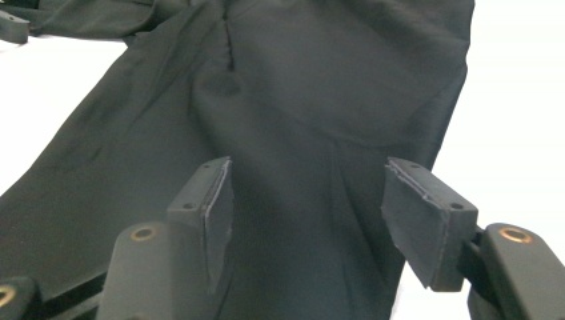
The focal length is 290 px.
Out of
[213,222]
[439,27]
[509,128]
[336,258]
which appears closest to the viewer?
[213,222]

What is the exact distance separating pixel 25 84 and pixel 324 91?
225 mm

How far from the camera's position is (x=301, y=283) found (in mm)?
126

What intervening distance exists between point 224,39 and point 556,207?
0.227 metres

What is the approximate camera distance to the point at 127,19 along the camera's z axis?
0.258m

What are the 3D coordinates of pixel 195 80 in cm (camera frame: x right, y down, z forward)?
(-6.1, -5.5, 20.2)

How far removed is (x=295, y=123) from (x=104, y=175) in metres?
0.115

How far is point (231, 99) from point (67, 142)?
0.105m

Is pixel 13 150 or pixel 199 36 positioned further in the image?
pixel 199 36

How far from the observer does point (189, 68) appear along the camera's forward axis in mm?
210

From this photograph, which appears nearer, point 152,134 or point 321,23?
point 152,134

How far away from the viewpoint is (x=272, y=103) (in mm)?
187

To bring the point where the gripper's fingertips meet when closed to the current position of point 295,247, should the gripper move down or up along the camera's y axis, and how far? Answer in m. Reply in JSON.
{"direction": "down", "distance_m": 0.034}

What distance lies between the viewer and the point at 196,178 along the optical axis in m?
0.087

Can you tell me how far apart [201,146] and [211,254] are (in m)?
0.110

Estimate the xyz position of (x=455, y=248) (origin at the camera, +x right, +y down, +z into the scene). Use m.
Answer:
(0.040, 0.021, 0.067)

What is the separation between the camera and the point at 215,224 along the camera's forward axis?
0.253ft

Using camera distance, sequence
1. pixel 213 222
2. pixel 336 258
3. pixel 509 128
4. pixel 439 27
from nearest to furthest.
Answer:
pixel 213 222
pixel 336 258
pixel 509 128
pixel 439 27

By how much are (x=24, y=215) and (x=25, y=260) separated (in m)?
0.037

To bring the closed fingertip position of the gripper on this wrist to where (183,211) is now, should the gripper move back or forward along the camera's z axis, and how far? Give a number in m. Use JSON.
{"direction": "back", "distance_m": 0.045}

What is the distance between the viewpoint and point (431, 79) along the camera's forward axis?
18.7 cm

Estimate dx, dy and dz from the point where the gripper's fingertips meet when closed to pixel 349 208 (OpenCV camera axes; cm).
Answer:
(2.5, 1.8, 3.0)

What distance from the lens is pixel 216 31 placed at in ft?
0.759

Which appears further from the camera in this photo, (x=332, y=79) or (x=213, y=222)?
(x=332, y=79)

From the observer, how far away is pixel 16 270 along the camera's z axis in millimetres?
128

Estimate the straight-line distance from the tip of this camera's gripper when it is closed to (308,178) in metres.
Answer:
0.042

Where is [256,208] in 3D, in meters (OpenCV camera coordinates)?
(-0.013, 0.025, 0.147)
